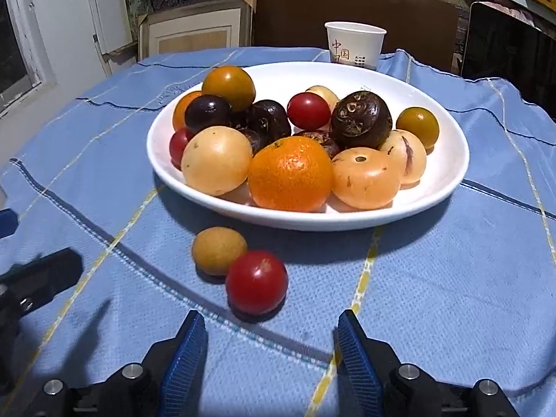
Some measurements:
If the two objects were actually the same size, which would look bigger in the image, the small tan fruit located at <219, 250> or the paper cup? the small tan fruit
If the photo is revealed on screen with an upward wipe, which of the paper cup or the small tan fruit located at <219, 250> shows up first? the small tan fruit
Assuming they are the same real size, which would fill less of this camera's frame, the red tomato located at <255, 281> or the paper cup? the paper cup
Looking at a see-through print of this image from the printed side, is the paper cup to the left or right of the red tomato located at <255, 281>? right
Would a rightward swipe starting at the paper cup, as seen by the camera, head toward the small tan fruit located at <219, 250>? no
